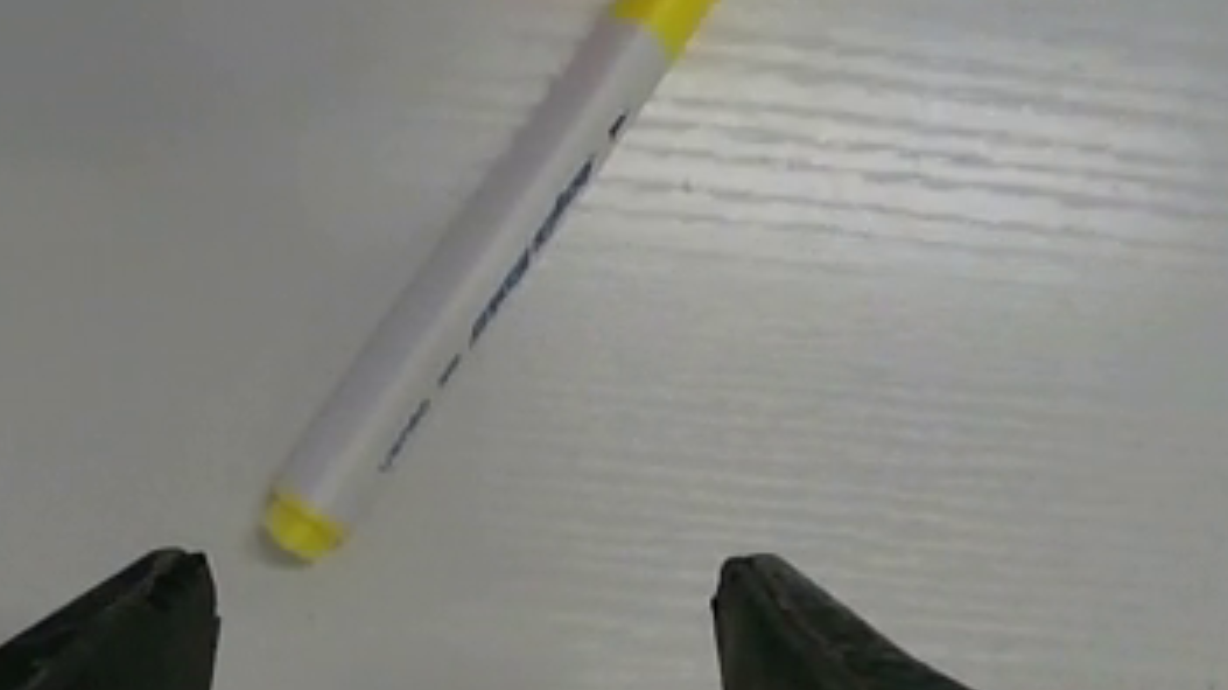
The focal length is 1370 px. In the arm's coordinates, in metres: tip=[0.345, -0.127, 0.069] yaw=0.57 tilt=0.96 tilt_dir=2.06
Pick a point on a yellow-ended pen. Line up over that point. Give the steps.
Yellow-ended pen: at (376, 411)
Going straight down, the gripper lands at: (434, 562)
Error right in the picture: about -0.009 m
Error up in the picture: about 0.023 m
Picture right, in the arm's axes = (cos(yaw), sin(yaw)) = (cos(0.57), sin(0.57)) = (0.842, 0.540)
Picture up, in the arm's axes = (-sin(yaw), cos(yaw)) = (-0.540, 0.842)
Move = error right * picture right + error up * picture up = -0.009 * (0.842, 0.540) + 0.023 * (-0.540, 0.842) = (-0.020, 0.015) m
Goal = tip + move = (0.345, -0.127) + (-0.020, 0.015) = (0.325, -0.112) m
Distance to move = sqrt((-0.020)^2 + 0.015^2) = 0.025 m
Lined up before the move (within 0.02 m)? 0.025 >= 0.02, so no
